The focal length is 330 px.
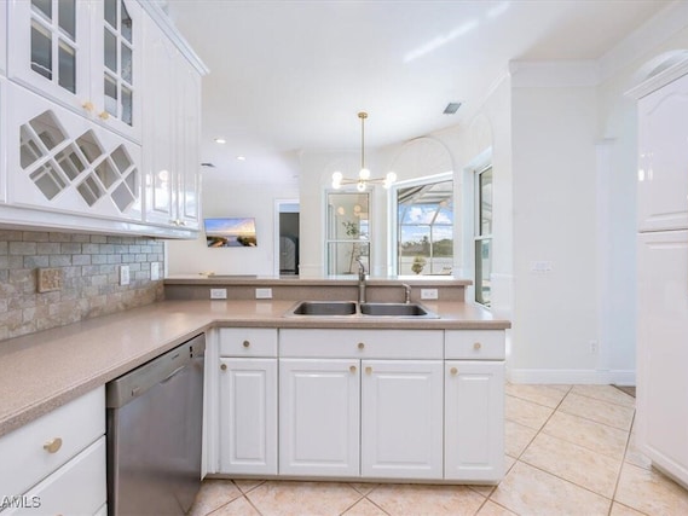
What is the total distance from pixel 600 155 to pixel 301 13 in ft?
8.86

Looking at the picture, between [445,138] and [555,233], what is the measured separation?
6.34 ft

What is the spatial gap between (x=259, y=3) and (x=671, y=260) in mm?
2726

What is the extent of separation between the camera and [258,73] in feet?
9.47

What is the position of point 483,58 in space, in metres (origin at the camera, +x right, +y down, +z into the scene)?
(1.15, -1.66, 2.71)

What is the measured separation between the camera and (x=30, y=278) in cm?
131

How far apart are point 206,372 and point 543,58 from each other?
3472mm

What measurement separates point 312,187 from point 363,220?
3.12ft

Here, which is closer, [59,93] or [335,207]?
[59,93]

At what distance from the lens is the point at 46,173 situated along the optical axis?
3.35 ft

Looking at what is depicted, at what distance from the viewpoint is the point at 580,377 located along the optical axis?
2.88 metres

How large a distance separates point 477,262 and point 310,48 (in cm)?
281

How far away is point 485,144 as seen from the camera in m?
3.34

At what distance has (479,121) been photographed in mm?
3489

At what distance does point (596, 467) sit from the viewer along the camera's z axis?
1804 mm

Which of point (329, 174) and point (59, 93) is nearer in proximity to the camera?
point (59, 93)

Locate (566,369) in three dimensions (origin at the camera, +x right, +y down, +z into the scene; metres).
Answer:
(1.97, 0.98, 2.89)

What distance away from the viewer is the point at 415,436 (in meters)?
1.57

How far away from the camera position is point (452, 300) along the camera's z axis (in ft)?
7.13

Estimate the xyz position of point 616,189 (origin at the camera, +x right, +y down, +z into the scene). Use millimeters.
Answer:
(2370, -602, 2845)

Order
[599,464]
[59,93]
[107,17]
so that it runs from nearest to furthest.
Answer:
[59,93]
[107,17]
[599,464]

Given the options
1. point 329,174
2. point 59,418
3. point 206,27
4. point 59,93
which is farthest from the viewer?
point 329,174
